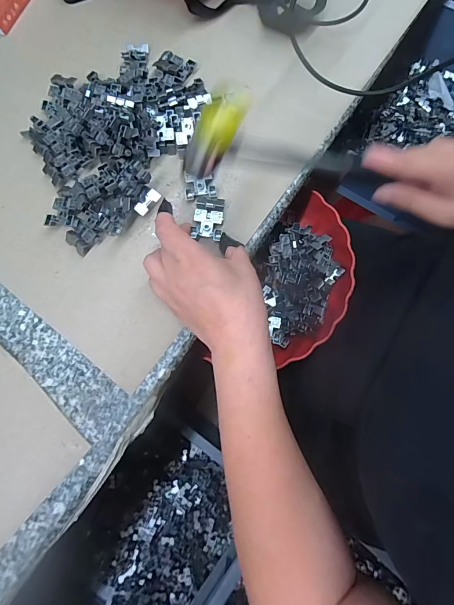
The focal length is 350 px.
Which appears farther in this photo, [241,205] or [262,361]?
[241,205]

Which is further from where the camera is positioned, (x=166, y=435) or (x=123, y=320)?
(x=166, y=435)

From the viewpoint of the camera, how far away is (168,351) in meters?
0.33

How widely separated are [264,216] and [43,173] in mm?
237

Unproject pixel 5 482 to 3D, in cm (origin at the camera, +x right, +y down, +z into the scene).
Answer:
(-17.6, 13.4, 32.6)

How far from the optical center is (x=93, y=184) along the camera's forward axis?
32.6 centimetres

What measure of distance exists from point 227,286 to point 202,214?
103mm

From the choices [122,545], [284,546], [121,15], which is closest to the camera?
[284,546]

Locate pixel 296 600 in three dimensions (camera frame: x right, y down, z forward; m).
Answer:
(0.045, 0.176, 0.256)

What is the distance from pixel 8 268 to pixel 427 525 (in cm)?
37.8

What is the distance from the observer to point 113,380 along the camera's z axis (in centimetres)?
33.1

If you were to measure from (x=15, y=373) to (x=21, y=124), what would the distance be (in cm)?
26.6

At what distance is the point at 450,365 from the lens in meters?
0.21

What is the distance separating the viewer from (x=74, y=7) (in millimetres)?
402

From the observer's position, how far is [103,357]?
0.34m

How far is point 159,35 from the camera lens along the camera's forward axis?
0.38 metres

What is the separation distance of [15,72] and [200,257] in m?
0.37

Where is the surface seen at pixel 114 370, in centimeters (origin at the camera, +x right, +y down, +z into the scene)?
(-9.8, 5.2, 33.3)

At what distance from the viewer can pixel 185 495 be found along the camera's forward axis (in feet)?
2.77

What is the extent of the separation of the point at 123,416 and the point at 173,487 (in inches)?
23.42

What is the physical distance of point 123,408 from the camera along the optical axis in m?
0.33

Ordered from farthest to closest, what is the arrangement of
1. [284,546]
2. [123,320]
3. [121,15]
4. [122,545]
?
[122,545] > [121,15] > [123,320] > [284,546]

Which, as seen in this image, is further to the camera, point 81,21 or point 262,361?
point 81,21
